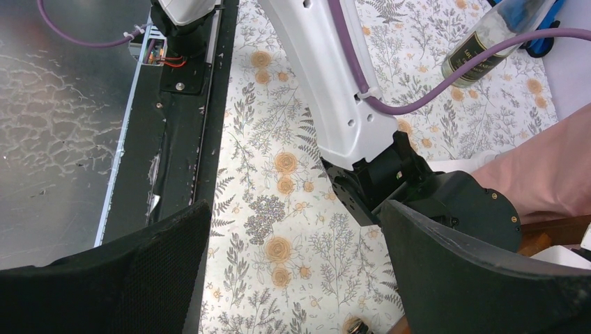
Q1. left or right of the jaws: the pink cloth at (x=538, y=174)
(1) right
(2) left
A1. (1)

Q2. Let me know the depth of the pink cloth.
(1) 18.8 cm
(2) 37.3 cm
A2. (2)

